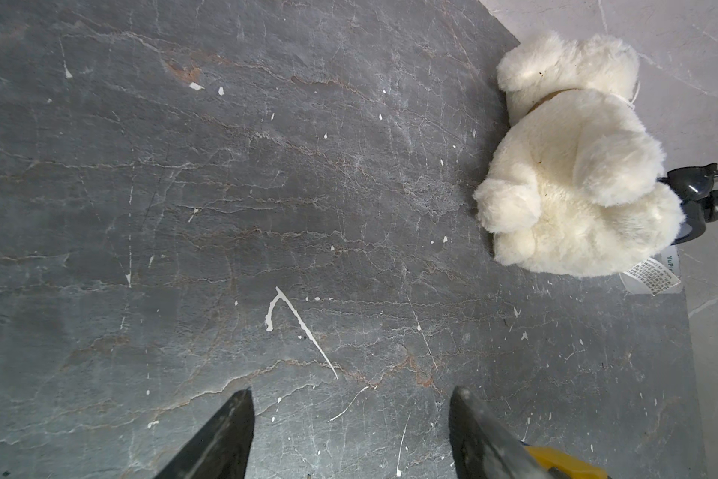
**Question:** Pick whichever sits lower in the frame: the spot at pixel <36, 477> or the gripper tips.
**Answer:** The spot at pixel <36, 477> is lower in the frame.

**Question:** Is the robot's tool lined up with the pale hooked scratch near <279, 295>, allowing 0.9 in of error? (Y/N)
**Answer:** N

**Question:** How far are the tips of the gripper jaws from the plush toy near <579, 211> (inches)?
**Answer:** I'd put it at 10.2 in.

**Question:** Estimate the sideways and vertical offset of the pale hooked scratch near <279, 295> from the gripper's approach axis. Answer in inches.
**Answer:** Move 1.8 in left and 0.8 in down.

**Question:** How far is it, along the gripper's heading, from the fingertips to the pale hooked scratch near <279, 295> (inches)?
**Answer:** 3.5 in or so.

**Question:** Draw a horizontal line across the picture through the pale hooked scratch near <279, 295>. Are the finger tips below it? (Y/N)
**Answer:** Y.

